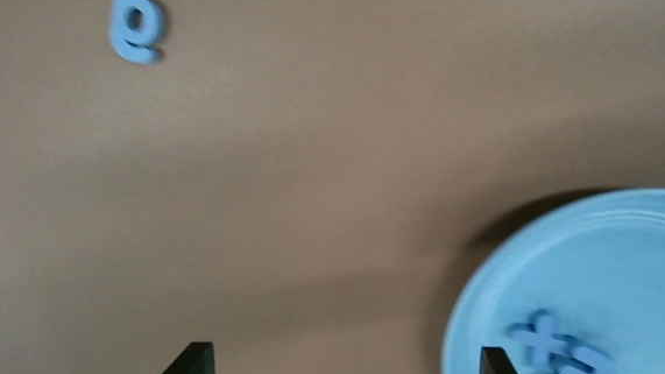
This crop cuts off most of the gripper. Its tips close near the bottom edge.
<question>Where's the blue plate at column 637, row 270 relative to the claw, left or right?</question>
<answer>right</answer>
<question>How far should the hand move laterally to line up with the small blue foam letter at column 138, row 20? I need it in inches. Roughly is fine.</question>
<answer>5in to the left</answer>
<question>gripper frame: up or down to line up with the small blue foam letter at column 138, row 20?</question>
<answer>up</answer>
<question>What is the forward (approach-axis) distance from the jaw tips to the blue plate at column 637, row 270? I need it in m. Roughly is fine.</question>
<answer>0.09m</answer>
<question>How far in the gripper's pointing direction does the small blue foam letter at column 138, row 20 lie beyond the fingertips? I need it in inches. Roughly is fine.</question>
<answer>3in</answer>
